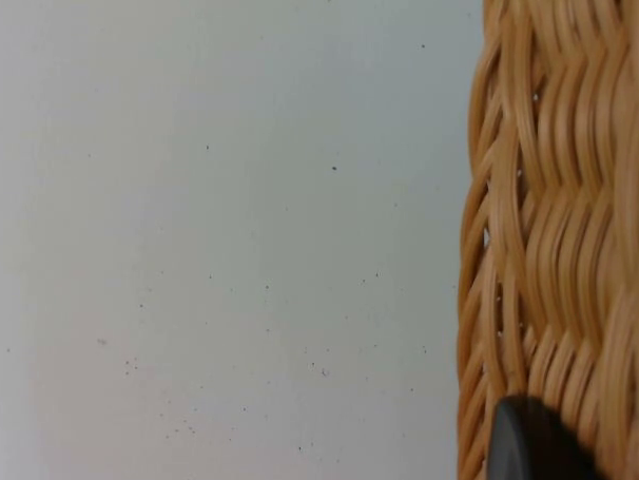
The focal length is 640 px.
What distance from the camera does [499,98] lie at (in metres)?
0.12

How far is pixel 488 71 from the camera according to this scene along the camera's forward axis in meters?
0.13

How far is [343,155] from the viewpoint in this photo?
0.828ft

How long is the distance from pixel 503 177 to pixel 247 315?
142 mm

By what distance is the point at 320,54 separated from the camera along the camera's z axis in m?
0.25

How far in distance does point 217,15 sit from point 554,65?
155 mm

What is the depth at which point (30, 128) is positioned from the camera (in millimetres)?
216

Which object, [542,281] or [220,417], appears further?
[220,417]

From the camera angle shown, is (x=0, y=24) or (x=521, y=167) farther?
(x=0, y=24)

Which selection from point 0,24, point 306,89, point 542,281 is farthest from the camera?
point 306,89

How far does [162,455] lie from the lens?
9.18 inches

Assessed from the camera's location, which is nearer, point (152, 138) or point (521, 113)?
point (521, 113)

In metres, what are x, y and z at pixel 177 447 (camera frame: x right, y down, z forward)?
(-0.051, 0.075, 0.235)

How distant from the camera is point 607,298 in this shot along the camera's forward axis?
0.336 ft

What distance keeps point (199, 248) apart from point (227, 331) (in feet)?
0.11

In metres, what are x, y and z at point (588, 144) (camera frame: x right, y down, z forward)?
(0.043, -0.015, 0.104)

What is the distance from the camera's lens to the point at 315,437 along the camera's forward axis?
253 mm

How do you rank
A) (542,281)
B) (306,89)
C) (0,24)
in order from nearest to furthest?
(542,281)
(0,24)
(306,89)

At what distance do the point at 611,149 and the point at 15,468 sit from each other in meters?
0.21

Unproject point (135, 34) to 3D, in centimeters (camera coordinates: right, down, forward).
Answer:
(-6.3, -7.1, 22.8)

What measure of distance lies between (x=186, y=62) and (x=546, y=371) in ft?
0.56

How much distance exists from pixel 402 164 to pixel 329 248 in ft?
0.15

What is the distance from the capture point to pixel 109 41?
0.738ft
